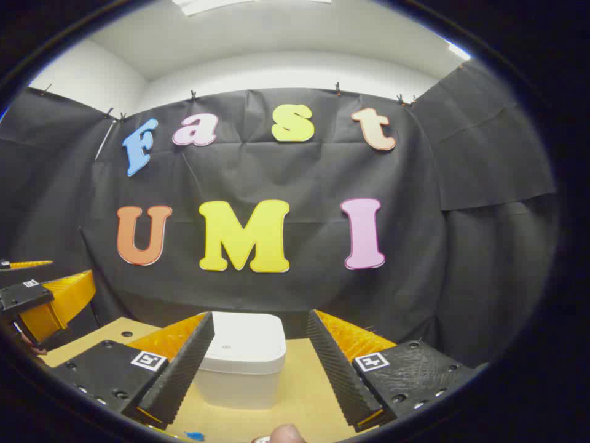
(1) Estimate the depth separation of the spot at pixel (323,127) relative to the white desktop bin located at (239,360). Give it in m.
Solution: 0.567 m
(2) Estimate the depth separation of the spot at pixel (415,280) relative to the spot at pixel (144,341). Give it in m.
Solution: 0.634 m
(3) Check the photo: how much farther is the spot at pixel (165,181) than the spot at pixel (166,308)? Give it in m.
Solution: 0.104 m
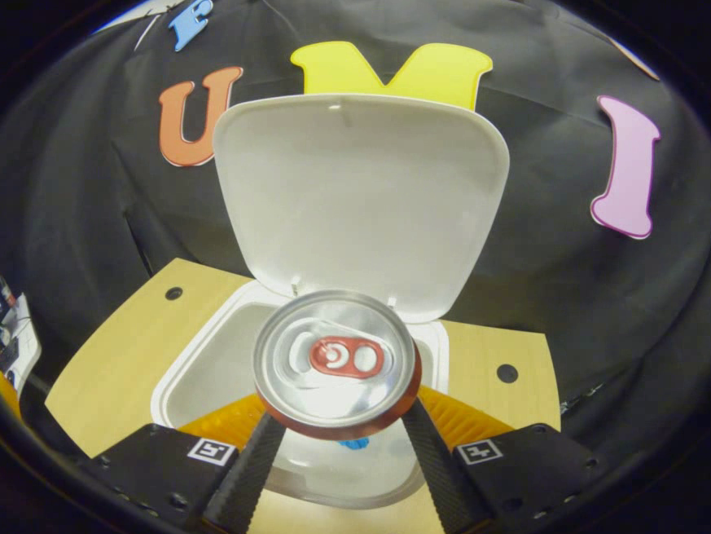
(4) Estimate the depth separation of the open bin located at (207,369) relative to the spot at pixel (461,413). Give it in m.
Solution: 0.083 m
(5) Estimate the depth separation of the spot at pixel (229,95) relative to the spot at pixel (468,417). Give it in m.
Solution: 0.303 m
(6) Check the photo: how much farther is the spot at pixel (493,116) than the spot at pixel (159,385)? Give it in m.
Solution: 0.168 m
